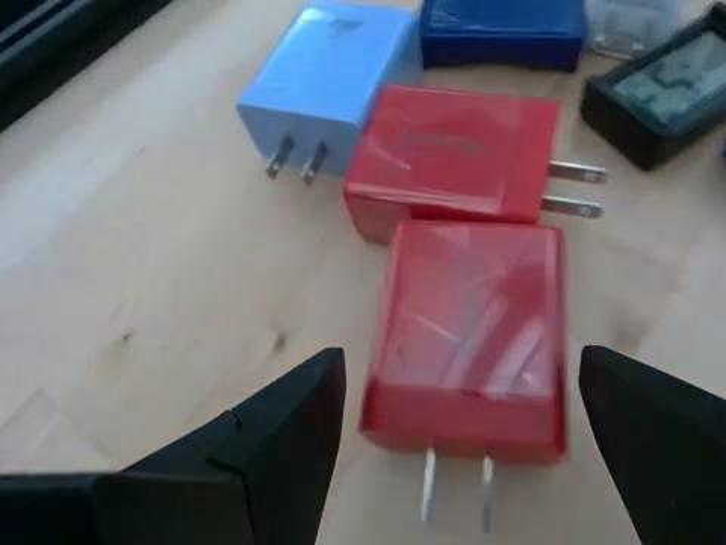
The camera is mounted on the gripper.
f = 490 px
Ignore everything else; how wide is the red block at pixel (x=466, y=377)? Tell me briefly.

Roughly 4.3 cm.

Depth reading at the dark blue block at pixel (x=524, y=32)? Answer in a sentence.

The camera is 17.6 cm from the dark blue block at pixel (x=524, y=32).

How far off is the red block at pixel (x=466, y=377) from whoever took this picture? Answer in a sentence.

The red block at pixel (x=466, y=377) sits about 10.9 cm away.

